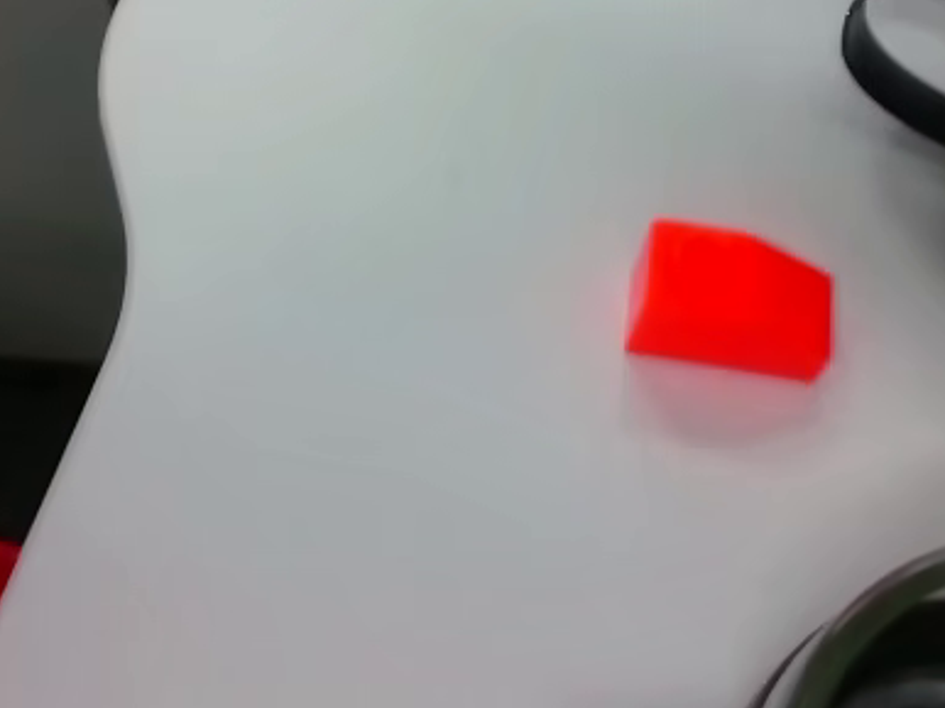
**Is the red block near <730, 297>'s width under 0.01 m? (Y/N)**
N

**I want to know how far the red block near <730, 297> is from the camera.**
approx. 23.1 cm

